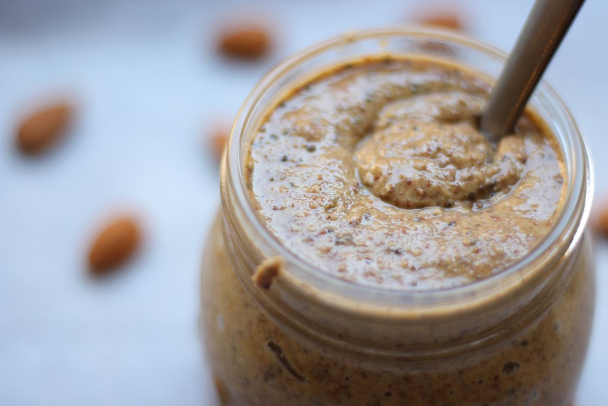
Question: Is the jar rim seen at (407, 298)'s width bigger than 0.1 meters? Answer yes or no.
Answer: No

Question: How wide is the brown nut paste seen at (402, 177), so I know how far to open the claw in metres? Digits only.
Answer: 0.064

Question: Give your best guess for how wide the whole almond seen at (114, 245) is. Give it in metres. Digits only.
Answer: 0.011

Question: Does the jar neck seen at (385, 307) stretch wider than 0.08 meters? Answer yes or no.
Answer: No

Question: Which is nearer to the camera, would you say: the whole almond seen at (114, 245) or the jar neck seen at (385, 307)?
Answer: jar neck

